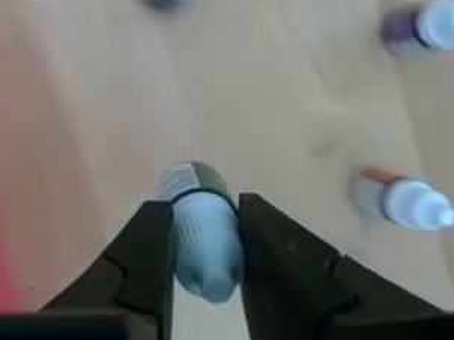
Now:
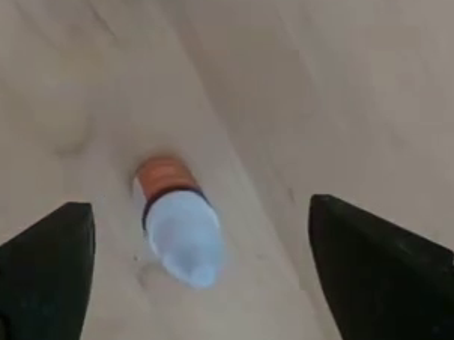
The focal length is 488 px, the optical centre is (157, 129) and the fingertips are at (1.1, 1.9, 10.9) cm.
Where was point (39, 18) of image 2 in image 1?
[323, 66]
